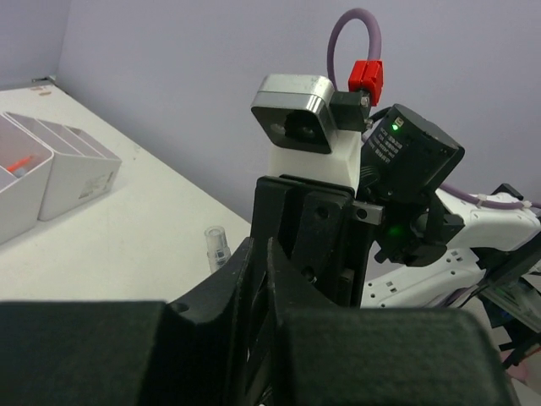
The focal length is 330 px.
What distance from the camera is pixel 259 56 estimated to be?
648 mm

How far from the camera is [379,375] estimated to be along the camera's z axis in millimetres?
31

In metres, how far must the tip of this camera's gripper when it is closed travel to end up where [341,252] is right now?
0.063

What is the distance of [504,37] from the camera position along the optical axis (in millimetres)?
533

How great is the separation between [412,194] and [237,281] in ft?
0.661

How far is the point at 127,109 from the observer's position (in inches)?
30.53

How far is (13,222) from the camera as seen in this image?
0.426 m

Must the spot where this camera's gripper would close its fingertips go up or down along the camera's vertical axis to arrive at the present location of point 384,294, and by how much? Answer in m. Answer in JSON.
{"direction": "down", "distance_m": 0.101}

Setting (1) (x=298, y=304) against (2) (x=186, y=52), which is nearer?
(1) (x=298, y=304)

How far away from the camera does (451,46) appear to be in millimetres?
557

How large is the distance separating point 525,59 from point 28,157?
752 mm

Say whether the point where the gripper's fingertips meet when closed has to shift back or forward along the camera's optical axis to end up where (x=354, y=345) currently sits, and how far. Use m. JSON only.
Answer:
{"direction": "back", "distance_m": 0.112}

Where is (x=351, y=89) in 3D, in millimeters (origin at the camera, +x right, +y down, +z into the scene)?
(41, -63, 177)

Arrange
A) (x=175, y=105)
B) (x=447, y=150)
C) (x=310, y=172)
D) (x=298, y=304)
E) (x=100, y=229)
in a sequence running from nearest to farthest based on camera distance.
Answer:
1. (x=298, y=304)
2. (x=310, y=172)
3. (x=447, y=150)
4. (x=100, y=229)
5. (x=175, y=105)

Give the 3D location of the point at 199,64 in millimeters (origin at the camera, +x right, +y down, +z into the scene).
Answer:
(-161, -295, 687)

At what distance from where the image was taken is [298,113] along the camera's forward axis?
6.58 inches

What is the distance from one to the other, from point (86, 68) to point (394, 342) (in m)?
0.921

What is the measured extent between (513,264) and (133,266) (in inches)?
21.43

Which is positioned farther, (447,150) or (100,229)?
(100,229)

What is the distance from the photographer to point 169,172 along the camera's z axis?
73.6 cm

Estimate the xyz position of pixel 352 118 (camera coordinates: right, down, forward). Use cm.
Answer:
(4.0, -4.5, 17.3)

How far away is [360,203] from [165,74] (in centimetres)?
66.5

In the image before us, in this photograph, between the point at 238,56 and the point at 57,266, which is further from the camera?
the point at 238,56

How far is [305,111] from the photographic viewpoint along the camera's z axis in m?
0.164

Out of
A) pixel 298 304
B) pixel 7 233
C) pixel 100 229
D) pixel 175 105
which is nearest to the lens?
pixel 298 304

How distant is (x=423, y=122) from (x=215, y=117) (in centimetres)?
55.4

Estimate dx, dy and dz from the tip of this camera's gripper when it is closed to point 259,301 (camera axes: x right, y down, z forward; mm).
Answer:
(0, 27, 29)
